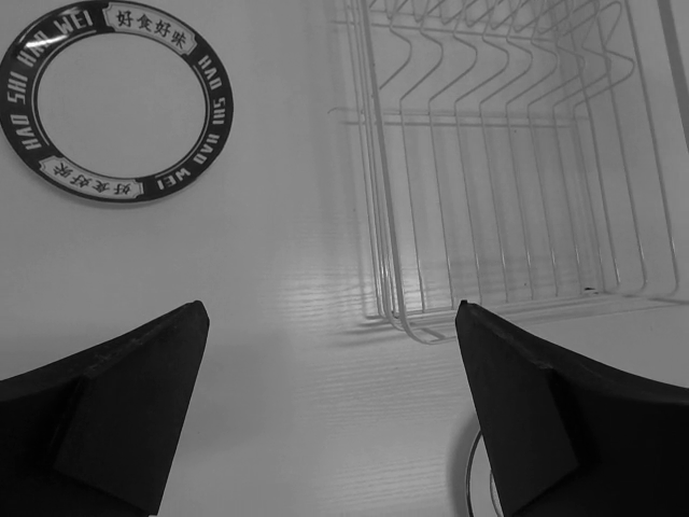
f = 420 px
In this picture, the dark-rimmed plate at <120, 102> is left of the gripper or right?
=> Left.
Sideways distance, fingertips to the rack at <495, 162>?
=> Right by 167 mm.
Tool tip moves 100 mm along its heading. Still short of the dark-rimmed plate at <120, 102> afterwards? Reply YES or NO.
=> YES.
